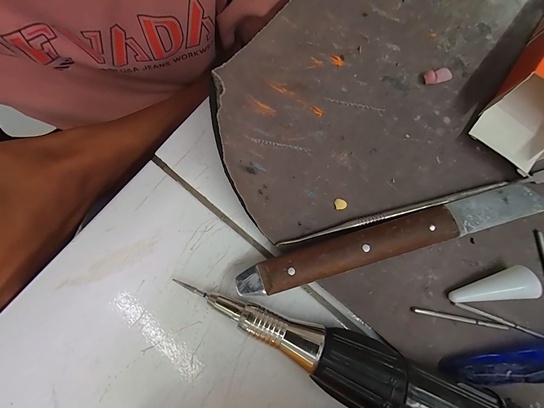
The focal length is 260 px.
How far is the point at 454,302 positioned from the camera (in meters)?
0.12

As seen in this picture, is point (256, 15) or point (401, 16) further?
point (256, 15)

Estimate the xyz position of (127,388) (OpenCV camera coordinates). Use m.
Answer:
(-0.065, 0.083, 0.116)

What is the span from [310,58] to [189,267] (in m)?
0.13

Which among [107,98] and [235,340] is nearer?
[235,340]

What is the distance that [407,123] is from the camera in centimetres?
13.6

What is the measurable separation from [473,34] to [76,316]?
0.831 feet

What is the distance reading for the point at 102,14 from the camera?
0.18 metres

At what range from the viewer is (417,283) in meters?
0.12

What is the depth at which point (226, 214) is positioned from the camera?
131 mm

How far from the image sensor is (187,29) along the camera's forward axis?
21.7 centimetres

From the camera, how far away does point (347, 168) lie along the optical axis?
0.13 m

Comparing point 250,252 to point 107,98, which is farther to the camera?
point 107,98

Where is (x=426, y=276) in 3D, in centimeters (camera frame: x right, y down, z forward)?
(7.4, 3.5, 12.5)

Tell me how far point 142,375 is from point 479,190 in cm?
18.1

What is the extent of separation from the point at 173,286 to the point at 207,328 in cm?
2.5

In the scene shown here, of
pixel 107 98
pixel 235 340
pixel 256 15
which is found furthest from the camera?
pixel 107 98

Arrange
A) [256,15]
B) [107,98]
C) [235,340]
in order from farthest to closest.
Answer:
[107,98]
[256,15]
[235,340]

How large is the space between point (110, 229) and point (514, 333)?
0.20m

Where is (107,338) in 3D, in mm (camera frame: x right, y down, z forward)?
(-76, 62, 120)

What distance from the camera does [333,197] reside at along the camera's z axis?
0.13 m

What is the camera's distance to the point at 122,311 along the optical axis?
12.2cm
